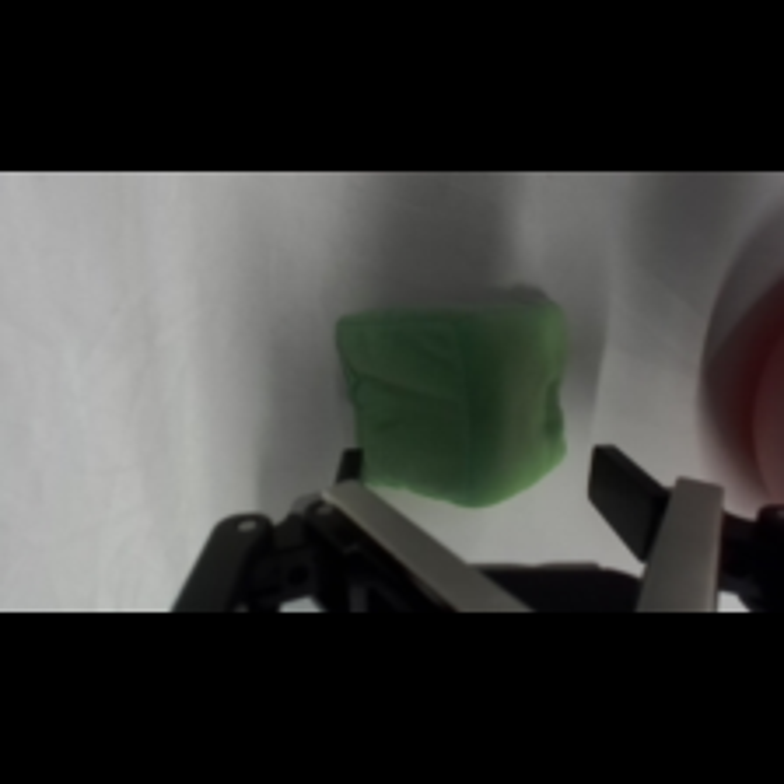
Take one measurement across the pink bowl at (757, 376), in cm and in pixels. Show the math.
Actual size ≈ 11.8 cm
Opposite edges: (742, 250), (742, 488)
Apparent size = 488 − 250 = 238 px
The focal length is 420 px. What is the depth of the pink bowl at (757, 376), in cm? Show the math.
Depth = focal length × actual size / apparent size = 420 × 11.8 / 238 = 20.8 cm
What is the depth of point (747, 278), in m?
0.190
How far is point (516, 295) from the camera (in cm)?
18.8
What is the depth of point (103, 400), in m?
0.193
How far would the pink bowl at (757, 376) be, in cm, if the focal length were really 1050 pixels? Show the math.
Depth = focal length × actual size / apparent size = 1050 × 11.8 / 238 = 52.1 cm
